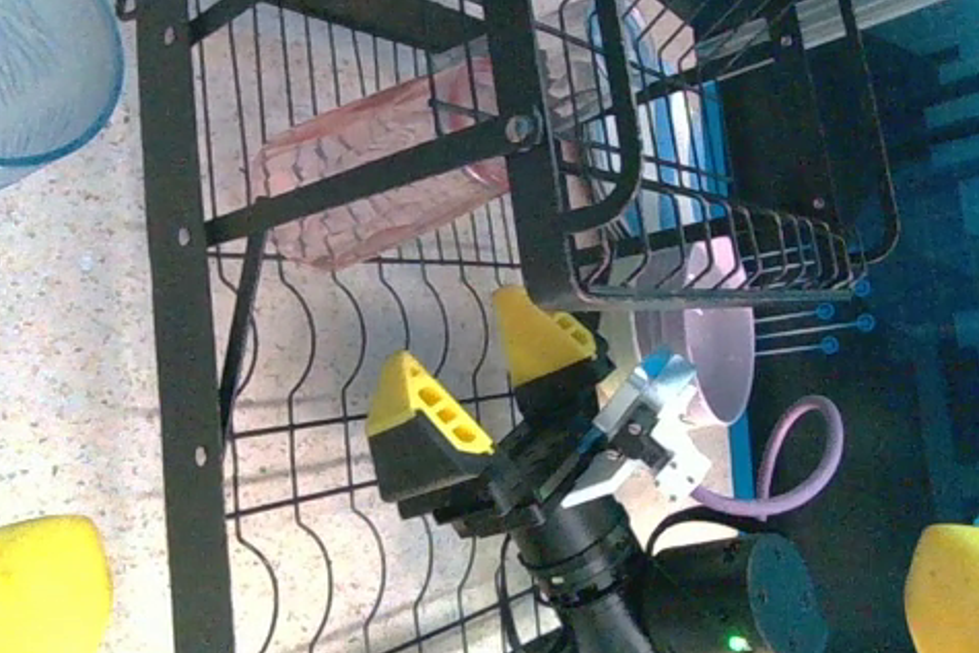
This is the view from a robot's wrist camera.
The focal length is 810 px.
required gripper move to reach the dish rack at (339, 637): left by 9.0 centimetres; down by 30.5 centimetres; forward by 22.9 centimetres
